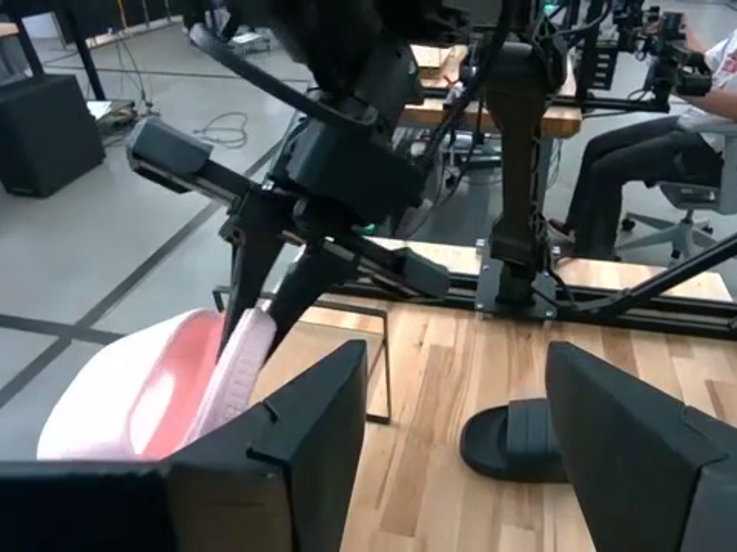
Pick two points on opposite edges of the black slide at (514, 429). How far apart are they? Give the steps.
Real size ~ 8.9 cm
Opposite edges: (514, 402), (514, 480)
Size in pixels = 480 - 402 = 78 px
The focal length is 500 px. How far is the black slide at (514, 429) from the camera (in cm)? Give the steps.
Distance from the camera = focal length * real size / size in pixels = 500 * 8.9 / 78 = 57.1 cm
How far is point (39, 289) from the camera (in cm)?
228.1
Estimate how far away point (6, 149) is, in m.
2.800
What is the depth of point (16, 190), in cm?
297.5
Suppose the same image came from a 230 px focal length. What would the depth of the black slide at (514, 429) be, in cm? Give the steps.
Distance from the camera = focal length * real size / size in pixels = 230 * 8.9 / 78 = 26.2 cm
